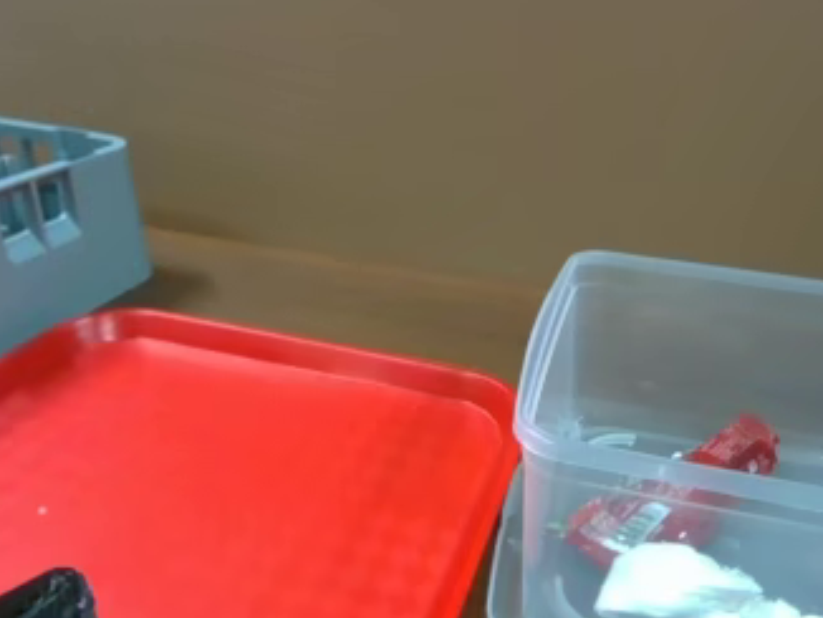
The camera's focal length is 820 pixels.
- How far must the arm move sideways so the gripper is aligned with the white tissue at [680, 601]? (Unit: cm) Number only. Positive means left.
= -6.8
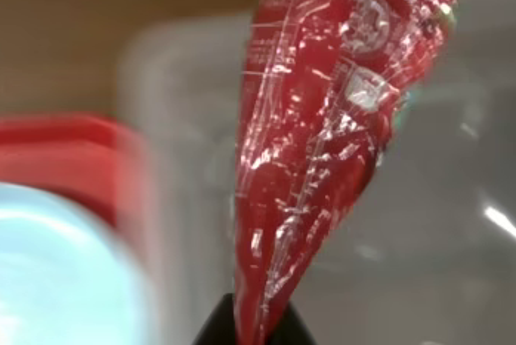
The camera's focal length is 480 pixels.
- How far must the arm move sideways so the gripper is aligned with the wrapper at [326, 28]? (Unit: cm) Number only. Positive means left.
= -1.3
